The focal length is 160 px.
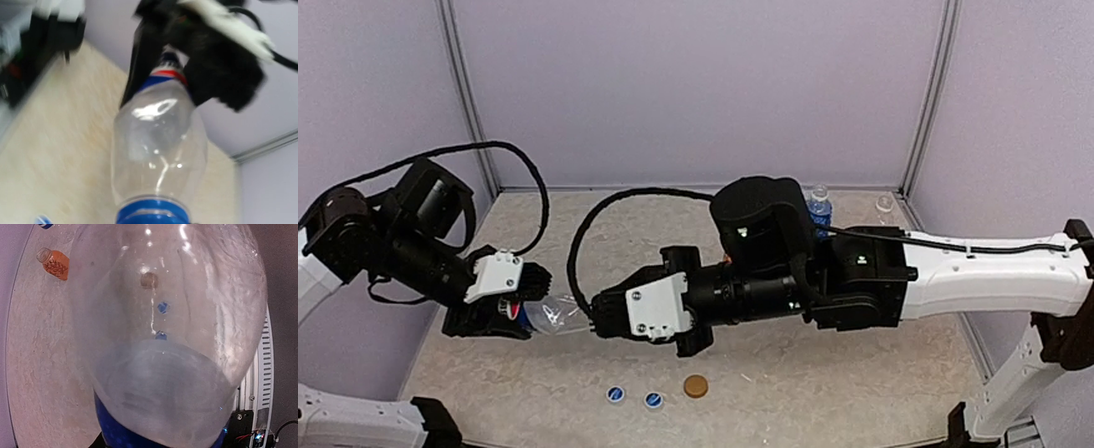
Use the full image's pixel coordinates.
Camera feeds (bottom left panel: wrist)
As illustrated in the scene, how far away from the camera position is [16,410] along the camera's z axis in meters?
0.419

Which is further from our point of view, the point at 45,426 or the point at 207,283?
the point at 45,426

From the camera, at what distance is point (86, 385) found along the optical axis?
362 millimetres

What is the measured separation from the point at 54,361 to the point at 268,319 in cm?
53.4

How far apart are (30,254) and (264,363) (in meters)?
0.859

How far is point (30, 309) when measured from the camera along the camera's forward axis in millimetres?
443

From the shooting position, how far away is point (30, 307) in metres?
0.444

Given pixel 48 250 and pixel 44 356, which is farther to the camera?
pixel 44 356

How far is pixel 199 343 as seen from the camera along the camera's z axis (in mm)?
328

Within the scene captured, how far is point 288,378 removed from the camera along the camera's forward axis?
262 mm

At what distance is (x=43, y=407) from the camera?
1.271 ft

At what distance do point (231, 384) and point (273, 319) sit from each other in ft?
0.554

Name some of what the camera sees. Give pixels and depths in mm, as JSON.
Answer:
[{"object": "orange juice bottle", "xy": [55, 263], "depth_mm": 342}]

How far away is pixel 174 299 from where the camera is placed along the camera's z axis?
0.343m

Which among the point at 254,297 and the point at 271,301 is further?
the point at 254,297

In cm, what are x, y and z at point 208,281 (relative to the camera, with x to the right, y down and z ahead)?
(13.2, -12.2, 33.8)

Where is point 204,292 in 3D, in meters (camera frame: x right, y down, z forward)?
(0.121, -0.096, 0.338)

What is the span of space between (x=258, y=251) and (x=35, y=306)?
26.10 inches
